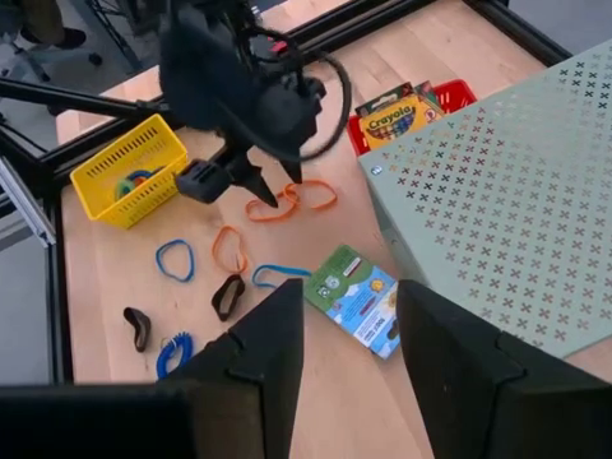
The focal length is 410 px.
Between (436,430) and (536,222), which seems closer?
(436,430)

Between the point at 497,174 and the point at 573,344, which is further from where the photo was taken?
the point at 497,174

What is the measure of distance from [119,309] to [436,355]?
1.709ft

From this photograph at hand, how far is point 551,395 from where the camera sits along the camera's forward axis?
0.05 m

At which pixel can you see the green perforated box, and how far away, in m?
(548, 179), 0.315 m

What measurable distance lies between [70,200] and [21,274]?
4.529ft

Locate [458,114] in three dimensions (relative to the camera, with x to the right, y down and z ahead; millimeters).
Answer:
(137, -104, 368)

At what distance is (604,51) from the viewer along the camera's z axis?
36.0cm

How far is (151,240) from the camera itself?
0.57m

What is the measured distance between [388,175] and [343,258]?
125 mm

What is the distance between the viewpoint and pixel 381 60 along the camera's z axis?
2.063 feet

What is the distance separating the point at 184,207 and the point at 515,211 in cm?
42.8

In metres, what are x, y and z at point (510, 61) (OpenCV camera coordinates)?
(0.283, -0.232, 0.560)

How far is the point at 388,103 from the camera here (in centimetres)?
47.8

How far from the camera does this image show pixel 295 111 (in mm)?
350

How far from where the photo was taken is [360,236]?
19.24 inches

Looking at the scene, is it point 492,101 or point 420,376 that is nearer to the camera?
point 420,376

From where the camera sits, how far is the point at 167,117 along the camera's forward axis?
64.6 cm
